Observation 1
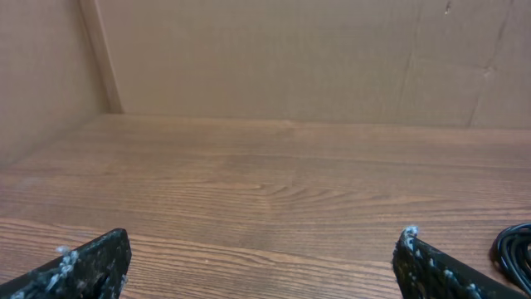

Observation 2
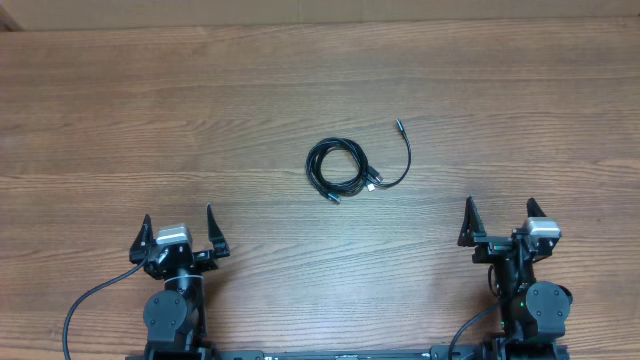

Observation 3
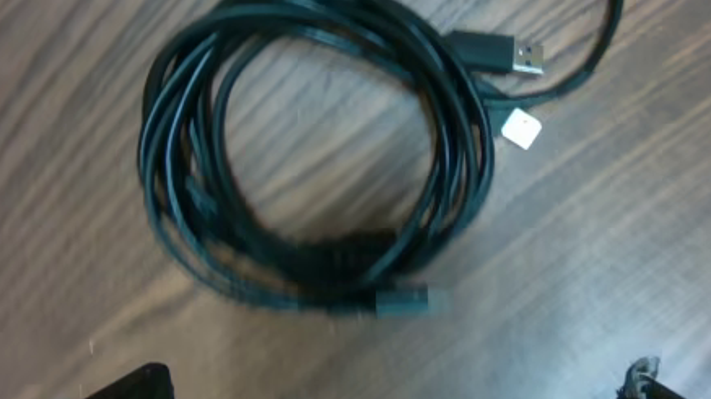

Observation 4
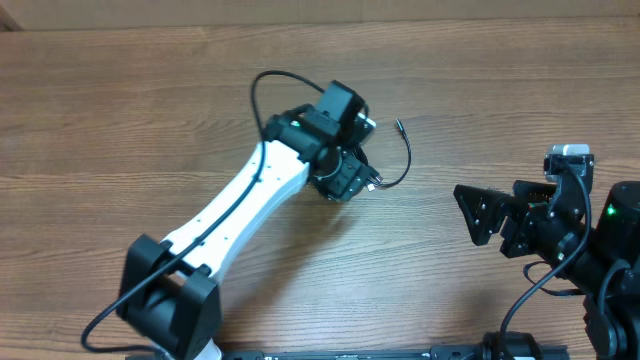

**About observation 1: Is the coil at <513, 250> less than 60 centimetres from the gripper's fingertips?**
Yes

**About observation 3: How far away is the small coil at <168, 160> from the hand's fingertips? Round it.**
15 centimetres

